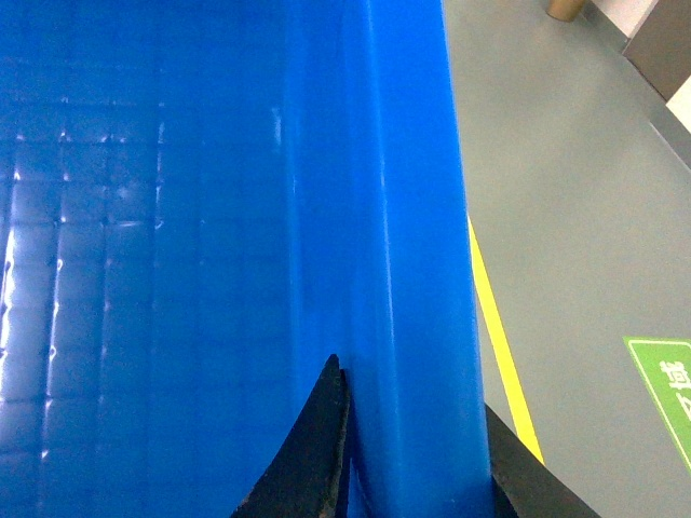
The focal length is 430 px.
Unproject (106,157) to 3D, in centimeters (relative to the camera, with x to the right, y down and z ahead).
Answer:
(-12.5, -5.6, 21.7)

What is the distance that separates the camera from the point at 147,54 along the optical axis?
0.747 ft

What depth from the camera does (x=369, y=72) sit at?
0.241ft

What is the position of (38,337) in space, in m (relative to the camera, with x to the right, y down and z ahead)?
(-0.145, 0.032, 0.197)

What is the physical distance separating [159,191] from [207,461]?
0.435 feet

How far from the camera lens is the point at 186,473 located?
0.194 meters

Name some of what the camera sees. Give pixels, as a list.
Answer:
- green marking (664, 378)

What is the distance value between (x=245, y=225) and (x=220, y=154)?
1.58 inches

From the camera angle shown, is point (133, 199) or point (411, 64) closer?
point (411, 64)

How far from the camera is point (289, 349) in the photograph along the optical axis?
21.5 cm

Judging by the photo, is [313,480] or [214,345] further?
[214,345]

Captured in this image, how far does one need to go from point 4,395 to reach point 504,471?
220mm

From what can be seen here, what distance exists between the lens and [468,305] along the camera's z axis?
2.67 inches

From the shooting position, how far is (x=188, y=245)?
0.215 metres

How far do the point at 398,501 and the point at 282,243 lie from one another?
0.559 ft

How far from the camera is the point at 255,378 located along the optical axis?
20.8 cm

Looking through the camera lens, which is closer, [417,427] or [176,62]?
[417,427]

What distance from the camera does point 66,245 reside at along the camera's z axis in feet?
0.676
